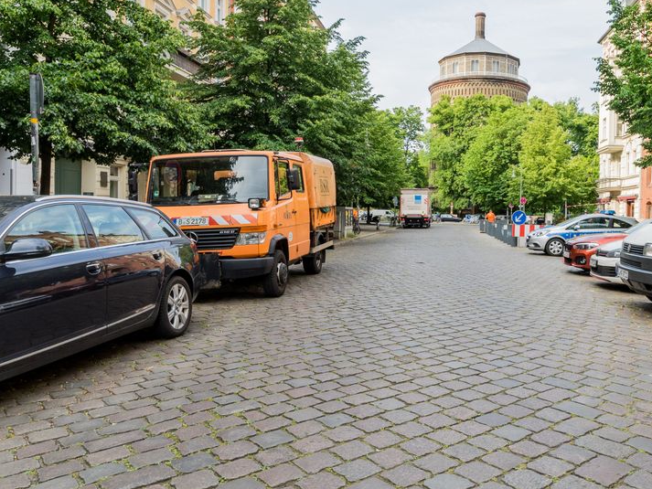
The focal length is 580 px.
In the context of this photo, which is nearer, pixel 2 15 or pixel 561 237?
pixel 2 15

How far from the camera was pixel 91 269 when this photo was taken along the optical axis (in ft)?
18.3

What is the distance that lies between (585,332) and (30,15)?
32.6 ft

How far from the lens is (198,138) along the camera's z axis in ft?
43.3

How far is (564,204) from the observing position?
3897cm

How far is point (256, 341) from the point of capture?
6823 mm

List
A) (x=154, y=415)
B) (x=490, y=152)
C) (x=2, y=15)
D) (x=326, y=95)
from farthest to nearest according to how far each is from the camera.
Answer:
1. (x=490, y=152)
2. (x=326, y=95)
3. (x=2, y=15)
4. (x=154, y=415)

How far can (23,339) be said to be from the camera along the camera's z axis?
187 inches

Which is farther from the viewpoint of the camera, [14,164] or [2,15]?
[14,164]

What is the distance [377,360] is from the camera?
5.75 metres

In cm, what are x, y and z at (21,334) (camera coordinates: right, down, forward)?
(-217, 65, 473)

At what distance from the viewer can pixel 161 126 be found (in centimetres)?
1180

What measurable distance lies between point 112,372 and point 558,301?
702 centimetres

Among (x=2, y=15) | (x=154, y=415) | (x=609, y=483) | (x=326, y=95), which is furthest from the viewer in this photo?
(x=326, y=95)

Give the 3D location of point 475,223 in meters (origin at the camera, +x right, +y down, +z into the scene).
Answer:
(18.96, -2.65, 71.00)

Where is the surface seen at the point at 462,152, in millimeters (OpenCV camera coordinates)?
(18680, -12600, 76921)

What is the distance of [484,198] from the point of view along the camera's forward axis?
58332 mm

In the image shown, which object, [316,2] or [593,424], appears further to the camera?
[316,2]

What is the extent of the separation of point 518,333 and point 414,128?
238 ft

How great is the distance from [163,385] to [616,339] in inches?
194

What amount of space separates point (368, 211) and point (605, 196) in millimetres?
22183

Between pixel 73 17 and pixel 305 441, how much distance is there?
9.47m

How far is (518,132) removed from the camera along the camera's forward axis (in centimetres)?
5706
